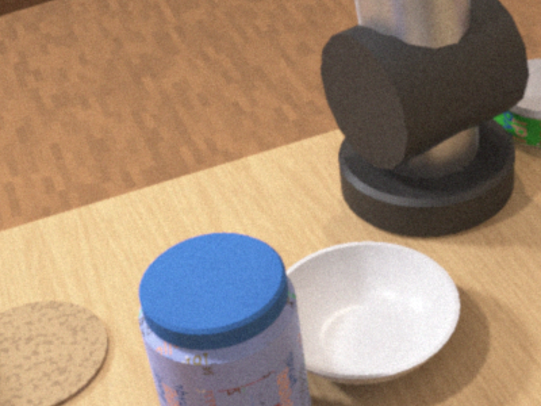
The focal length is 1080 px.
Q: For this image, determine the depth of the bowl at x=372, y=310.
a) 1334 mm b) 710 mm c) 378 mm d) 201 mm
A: b) 710 mm
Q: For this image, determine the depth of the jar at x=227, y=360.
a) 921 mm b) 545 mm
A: b) 545 mm
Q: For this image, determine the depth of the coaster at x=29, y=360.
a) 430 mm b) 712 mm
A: b) 712 mm
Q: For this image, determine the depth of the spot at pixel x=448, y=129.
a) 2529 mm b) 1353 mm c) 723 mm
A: c) 723 mm
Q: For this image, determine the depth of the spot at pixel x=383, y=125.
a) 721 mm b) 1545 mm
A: a) 721 mm
